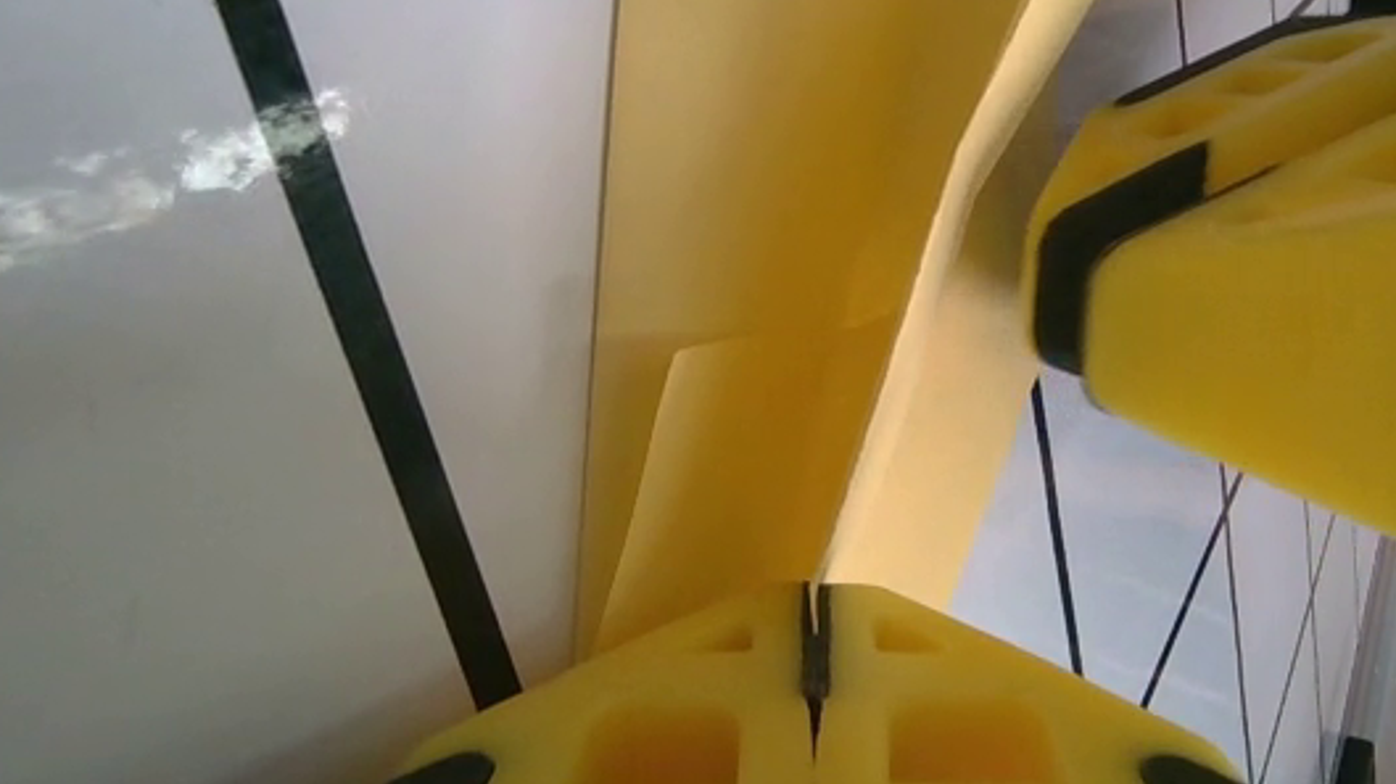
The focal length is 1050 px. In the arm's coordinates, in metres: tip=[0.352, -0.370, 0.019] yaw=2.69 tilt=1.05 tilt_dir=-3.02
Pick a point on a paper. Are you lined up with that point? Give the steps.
Paper: at (832, 17)
Spot straight below the gripper: (720, 615)
Error right in the image ≈ 0.011 m
Error up in the image ≈ 0.059 m
Image right, in the arm's axes = (cos(yaw), sin(yaw)) = (cos(2.69), sin(2.69)) = (-0.900, 0.436)
Image up, in the arm's axes = (-sin(yaw), cos(yaw)) = (-0.436, -0.900)
Move = error right × image right + error up × image up = 0.011 × (-0.900, 0.436) + 0.059 × (-0.436, -0.900) = (-0.036, -0.048) m
New position = tip + move = (0.352, -0.370) + (-0.036, -0.048) = (0.316, -0.418) m
Distance to move = √((-0.036)² + (-0.048)²) = 0.060 m
Lined up (within 0.02 m)? 0.060 ≥ 0.02, so no
